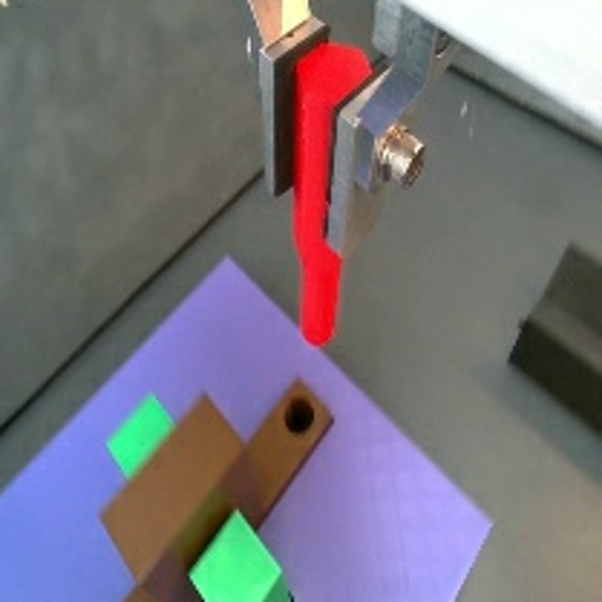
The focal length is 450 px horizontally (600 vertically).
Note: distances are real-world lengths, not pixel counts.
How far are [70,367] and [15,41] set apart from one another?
20.4 centimetres

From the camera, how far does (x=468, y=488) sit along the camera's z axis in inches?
12.59

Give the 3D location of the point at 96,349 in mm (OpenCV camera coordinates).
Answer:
(-177, 32, 387)

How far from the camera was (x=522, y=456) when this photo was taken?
0.328 metres

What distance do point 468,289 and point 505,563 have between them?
169 mm

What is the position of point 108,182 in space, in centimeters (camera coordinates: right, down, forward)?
(-17.0, -7.8, 39.0)

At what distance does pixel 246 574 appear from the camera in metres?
0.201

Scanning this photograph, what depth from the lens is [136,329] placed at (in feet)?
1.296

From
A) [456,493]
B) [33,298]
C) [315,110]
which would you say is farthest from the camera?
[33,298]

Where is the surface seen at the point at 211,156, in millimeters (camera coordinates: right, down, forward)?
(-88, -106, 439)

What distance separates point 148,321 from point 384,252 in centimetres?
22.0

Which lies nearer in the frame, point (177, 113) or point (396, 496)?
point (396, 496)

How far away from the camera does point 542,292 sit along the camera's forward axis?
0.382m

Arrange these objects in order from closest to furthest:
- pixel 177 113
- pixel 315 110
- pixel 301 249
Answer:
1. pixel 315 110
2. pixel 301 249
3. pixel 177 113

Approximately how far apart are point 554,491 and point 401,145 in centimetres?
28.1

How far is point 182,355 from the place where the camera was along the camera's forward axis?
317mm

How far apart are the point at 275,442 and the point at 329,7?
39.6 centimetres

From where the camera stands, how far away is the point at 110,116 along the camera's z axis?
1.280ft

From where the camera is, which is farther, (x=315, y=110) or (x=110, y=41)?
(x=110, y=41)

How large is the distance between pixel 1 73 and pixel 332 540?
0.360 metres

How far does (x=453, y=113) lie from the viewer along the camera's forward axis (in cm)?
50.7

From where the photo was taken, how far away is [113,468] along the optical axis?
0.926ft

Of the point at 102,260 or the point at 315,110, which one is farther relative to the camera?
the point at 102,260
